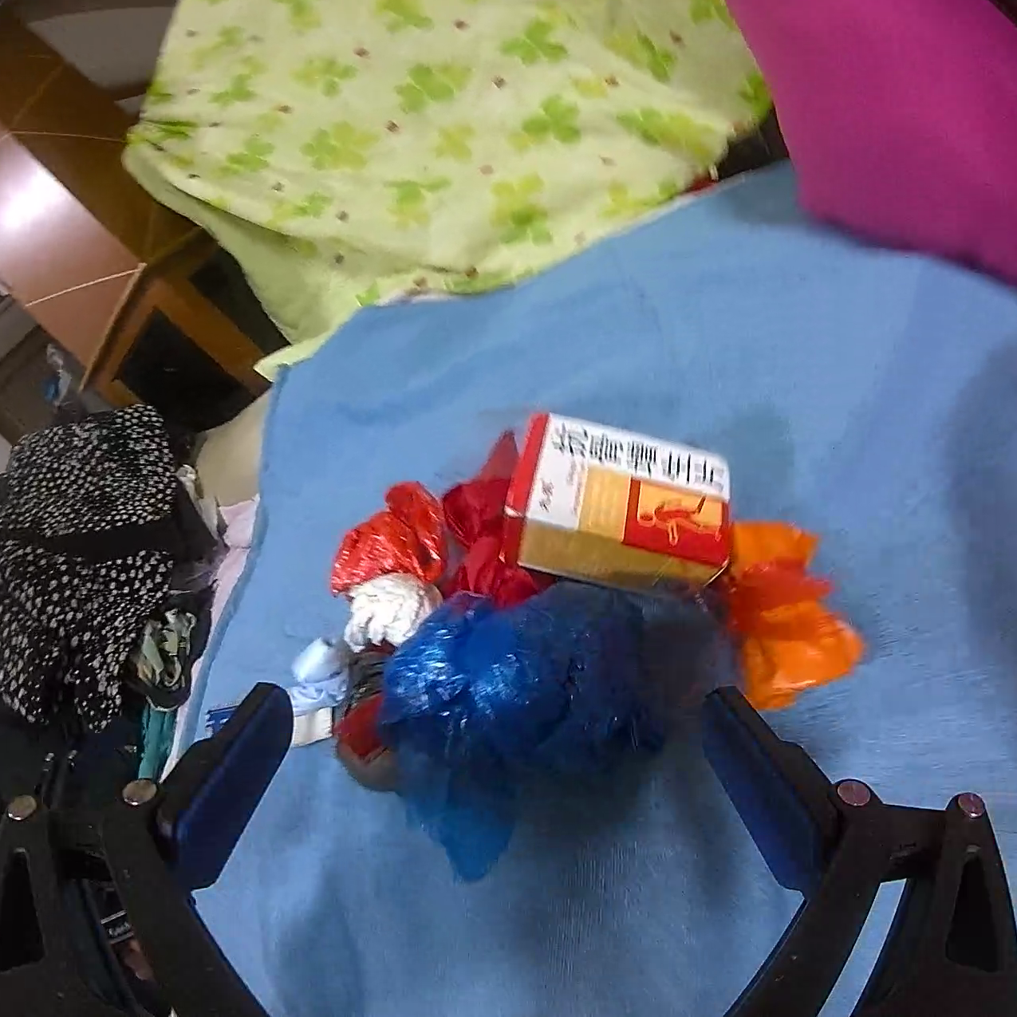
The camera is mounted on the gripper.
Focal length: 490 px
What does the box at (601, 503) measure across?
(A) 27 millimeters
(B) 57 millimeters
(B) 57 millimeters
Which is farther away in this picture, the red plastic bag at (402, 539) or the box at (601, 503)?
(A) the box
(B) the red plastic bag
(B) the red plastic bag
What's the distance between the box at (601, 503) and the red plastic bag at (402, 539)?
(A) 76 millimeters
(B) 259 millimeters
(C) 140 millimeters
(C) 140 millimeters
